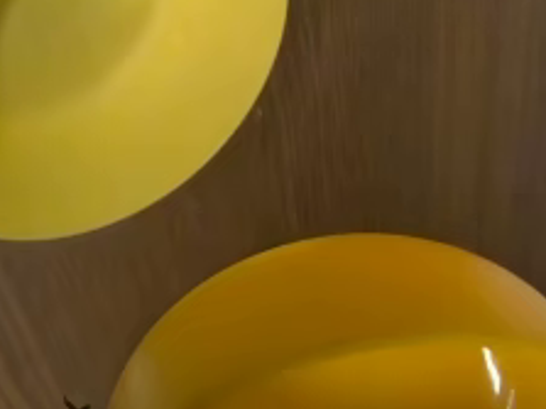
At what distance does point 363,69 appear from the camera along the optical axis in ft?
1.312

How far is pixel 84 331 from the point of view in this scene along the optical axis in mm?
397

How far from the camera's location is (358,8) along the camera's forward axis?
14.63 inches

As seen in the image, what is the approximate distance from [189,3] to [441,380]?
160 millimetres

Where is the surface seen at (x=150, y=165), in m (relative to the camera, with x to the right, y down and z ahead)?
(-0.039, -0.012, 0.247)

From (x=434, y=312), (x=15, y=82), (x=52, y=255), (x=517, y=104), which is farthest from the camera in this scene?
(x=517, y=104)

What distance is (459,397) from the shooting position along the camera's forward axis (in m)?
0.120

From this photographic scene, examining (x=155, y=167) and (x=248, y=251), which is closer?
(x=155, y=167)

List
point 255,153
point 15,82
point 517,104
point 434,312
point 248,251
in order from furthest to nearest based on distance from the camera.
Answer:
point 517,104
point 248,251
point 255,153
point 15,82
point 434,312

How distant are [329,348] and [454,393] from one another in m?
0.039

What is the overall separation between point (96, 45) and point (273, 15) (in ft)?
0.201

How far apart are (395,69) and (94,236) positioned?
17.3cm

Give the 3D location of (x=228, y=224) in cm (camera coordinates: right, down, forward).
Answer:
(-2.4, 1.0, 41.1)

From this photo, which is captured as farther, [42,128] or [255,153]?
[255,153]

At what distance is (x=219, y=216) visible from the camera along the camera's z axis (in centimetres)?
40.3

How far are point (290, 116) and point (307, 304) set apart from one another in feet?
0.980

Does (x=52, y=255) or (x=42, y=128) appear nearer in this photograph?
(x=42, y=128)

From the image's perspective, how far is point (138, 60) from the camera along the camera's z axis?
25.7 cm

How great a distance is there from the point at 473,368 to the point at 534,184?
0.477 m

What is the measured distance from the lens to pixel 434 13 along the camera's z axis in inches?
15.94

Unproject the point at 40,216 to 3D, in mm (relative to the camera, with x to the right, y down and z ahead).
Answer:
(-70, 4, 231)

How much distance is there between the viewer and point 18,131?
0.808 ft

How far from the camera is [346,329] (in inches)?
3.59
